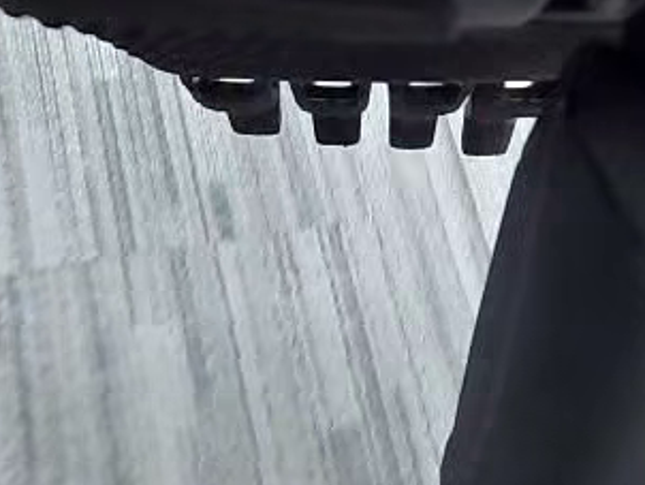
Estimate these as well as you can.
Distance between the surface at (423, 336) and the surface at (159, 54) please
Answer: 473 millimeters.
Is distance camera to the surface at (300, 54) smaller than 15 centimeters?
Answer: Yes.
